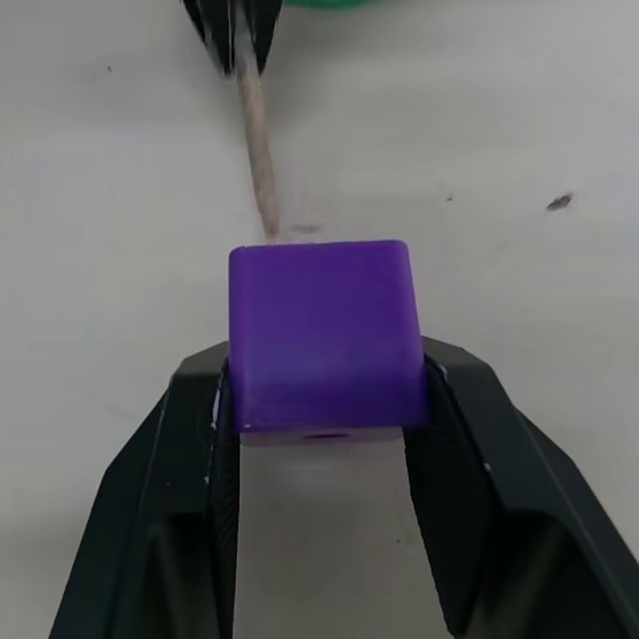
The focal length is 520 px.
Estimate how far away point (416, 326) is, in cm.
7.8
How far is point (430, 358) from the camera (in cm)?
7.9
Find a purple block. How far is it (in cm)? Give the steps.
Pixel: (326, 346)
Endpoints: (320, 245), (331, 438)
Size in the image = sqrt((331 - 320)^2 + (438 - 245)^2) = 193 px
Real size ≈ 2.9 cm
Distance = focal length * real size / size in the image = 520 * 2.9 / 193 = 7.8 cm
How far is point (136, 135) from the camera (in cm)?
13.1
